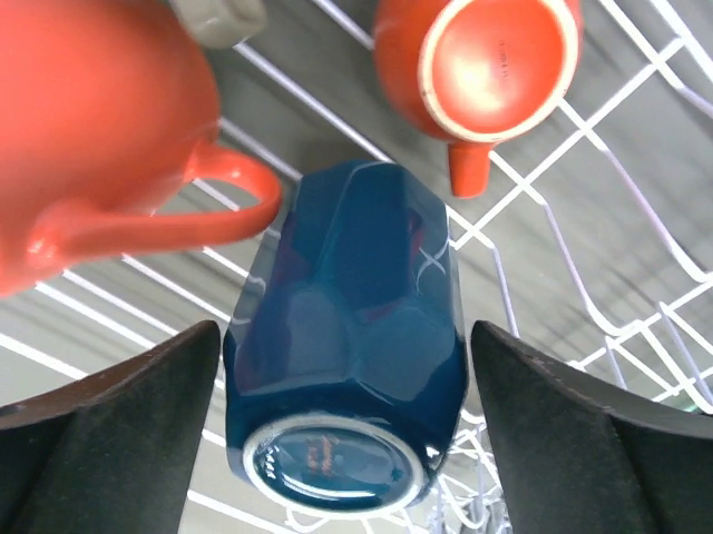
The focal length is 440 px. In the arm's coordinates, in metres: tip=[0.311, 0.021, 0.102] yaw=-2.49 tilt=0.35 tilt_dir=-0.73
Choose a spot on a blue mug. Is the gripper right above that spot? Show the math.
Blue mug: pixel (345, 300)
Where the gripper would land: (345, 329)
Offset right in the picture ≈ 0.001 m
Offset up in the picture ≈ 0.027 m
Picture right, in the arm's axes = (cos(yaw), sin(yaw)) = (cos(-2.49), sin(-2.49)) = (-0.795, -0.606)
Picture up, in the arm's axes = (-sin(yaw), cos(yaw)) = (0.606, -0.795)
Move = offset right · picture right + offset up · picture up = 0.001 · (-0.795, -0.606) + 0.027 · (0.606, -0.795) = (0.016, -0.022) m
Goal = tip + move = (0.311, 0.021) + (0.016, -0.022) = (0.327, -0.001) m
Length of the move = √(0.016² + (-0.022)²) = 0.027 m
Lined up (within 0.02 m)? 0.027 ≥ 0.02, so no
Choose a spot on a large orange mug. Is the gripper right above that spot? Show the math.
Large orange mug: pixel (88, 134)
Where the gripper would land: (345, 329)
Offset right in the picture ≈ -0.061 m
Offset up in the picture ≈ 0.068 m
Picture right, in the arm's axes = (cos(yaw), sin(yaw)) = (cos(-2.49), sin(-2.49)) = (-0.795, -0.606)
Picture up, in the arm's axes = (-sin(yaw), cos(yaw)) = (0.606, -0.795)
Move = offset right · picture right + offset up · picture up = -0.061 · (-0.795, -0.606) + 0.068 · (0.606, -0.795) = (0.090, -0.017) m
Goal = tip + move = (0.311, 0.021) + (0.090, -0.017) = (0.401, 0.004) m
Length of the move = √(0.090² + (-0.017)²) = 0.092 m
Lined up (within 0.02 m)? 0.092 ≥ 0.02, so no
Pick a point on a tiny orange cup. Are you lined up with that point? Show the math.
Tiny orange cup: pixel (491, 56)
Where the gripper would land: (345, 329)
Offset right in the picture ≈ 0.036 m
Offset up in the picture ≈ 0.085 m
Picture right, in the arm's axes = (cos(yaw), sin(yaw)) = (cos(-2.49), sin(-2.49)) = (-0.795, -0.606)
Picture up, in the arm's axes = (-sin(yaw), cos(yaw)) = (0.606, -0.795)
Move = offset right · picture right + offset up · picture up = 0.036 · (-0.795, -0.606) + 0.085 · (0.606, -0.795) = (0.023, -0.089) m
Goal = tip + move = (0.311, 0.021) + (0.023, -0.089) = (0.334, -0.068) m
Length of the move = √(0.023² + (-0.089)²) = 0.092 m
Lined up (within 0.02 m)? 0.092 ≥ 0.02, so no
